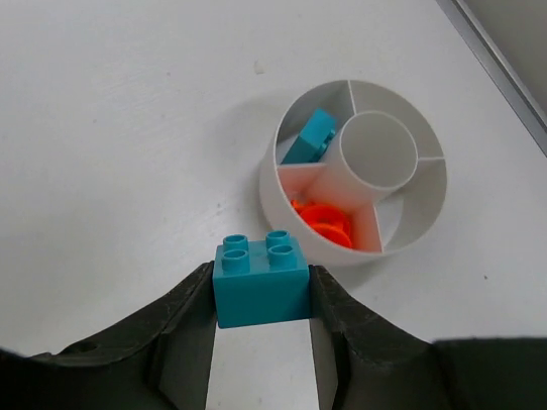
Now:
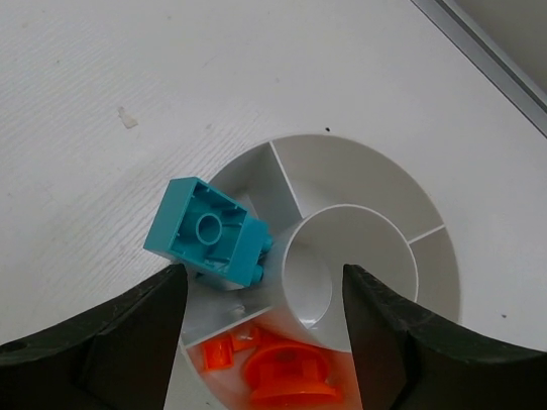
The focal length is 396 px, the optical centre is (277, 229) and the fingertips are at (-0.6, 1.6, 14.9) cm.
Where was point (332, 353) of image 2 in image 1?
[353, 218]
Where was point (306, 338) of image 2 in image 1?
[350, 182]
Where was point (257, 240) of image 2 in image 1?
[324, 128]
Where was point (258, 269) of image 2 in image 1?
[324, 145]
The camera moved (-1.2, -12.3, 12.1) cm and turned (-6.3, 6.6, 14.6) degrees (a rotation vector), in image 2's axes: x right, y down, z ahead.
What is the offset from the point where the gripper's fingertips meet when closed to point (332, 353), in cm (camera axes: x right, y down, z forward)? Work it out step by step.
Match in image 1: (353, 218)
Lens distortion: small
With the camera's turn undone = (353, 218) rotated by (6.3, -6.6, -14.6) degrees = (297, 162)
Disparity in y = 162 - 353 = -191 px
Pixels from centre = 162 - 229 = -67 px
Depth = (focal length * move down - pixels from centre * move ahead) / disparity = (396 * (-12.3) - (-67) * 12.1) / (-191) = (-4870.8 - (-810.7)) / (-191) = -4060.1 / (-191) = 21.3 cm
Right of the camera = (x - centre x) * depth / focal length = (332 - 277) * 21.3 / 396 = 3.0 cm
Down from the camera = (y - centre y) * depth / focal length = (353 - 229) * 21.3 / 396 = 6.7 cm
Offset = (right, down, depth) - fingertips = (3.0, 6.7, 21.3) - (-0.6, 1.6, 14.9) = (3.6, 5.1, 6.4) cm
If I closed now, would that point be between the fingertips? no
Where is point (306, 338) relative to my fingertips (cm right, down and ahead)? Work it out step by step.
Match in image 1: (350, 182)
Lens distortion: small
With the camera's turn undone = (350, 182) rotated by (6.3, -6.6, -14.6) degrees = (285, 127)
Disparity in y = 127 - 338 = -211 px
Pixels from centre = 127 - 229 = -102 px
Depth = (focal length * move down - pixels from centre * move ahead) / disparity = (396 * (-12.3) - (-102) * 12.1) / (-211) = (-4870.8 - (-1234.2)) / (-211) = -3636.6 / (-211) = 17.2 cm
Right of the camera = (x - centre x) * depth / focal length = (306 - 277) * 17.2 / 396 = 1.3 cm
Down from the camera = (y - centre y) * depth / focal length = (338 - 229) * 17.2 / 396 = 4.7 cm
Offset = (right, down, depth) - fingertips = (1.3, 4.7, 17.2) - (-0.6, 1.6, 14.9) = (1.9, 3.1, 2.3) cm
If I closed now, would that point be between the fingertips? no
